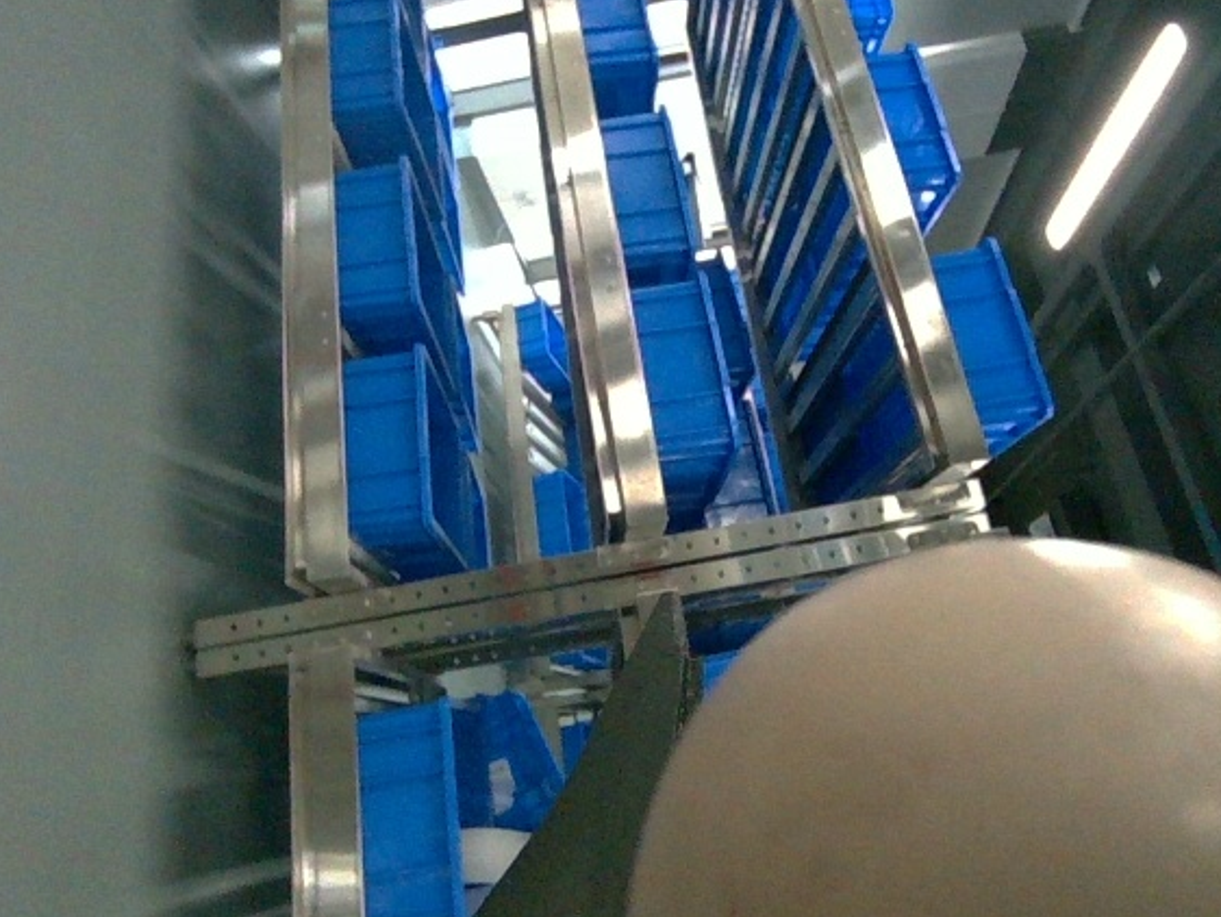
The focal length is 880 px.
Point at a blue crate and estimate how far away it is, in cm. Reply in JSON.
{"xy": [413, 868], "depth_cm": 136.4}
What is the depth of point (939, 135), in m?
1.83
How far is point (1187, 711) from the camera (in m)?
0.06
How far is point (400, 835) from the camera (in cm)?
138.3
